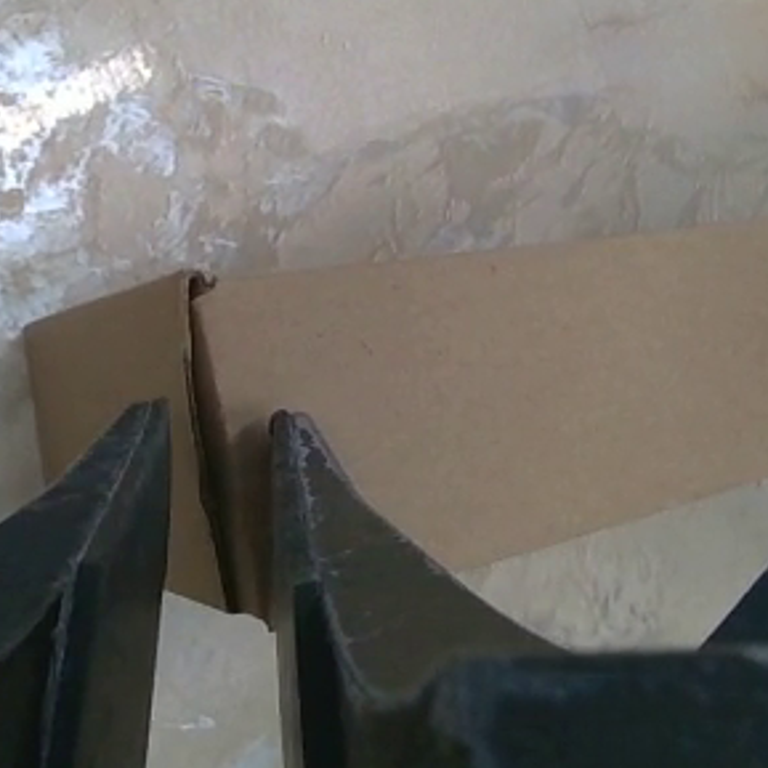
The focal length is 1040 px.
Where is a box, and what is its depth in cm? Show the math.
Pixel: (519, 399)
Endpoints: (463, 257), (514, 553)
Apparent size = √((514 - 463)² + (553 - 257)²) = 300 px
Actual size ≈ 4.9 cm
Distance from the camera = focal length × actual size / apparent size = 1040 × 4.9 / 300 = 17.0 cm
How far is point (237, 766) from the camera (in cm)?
24.0
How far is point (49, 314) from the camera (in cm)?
21.6
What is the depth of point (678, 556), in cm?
31.2
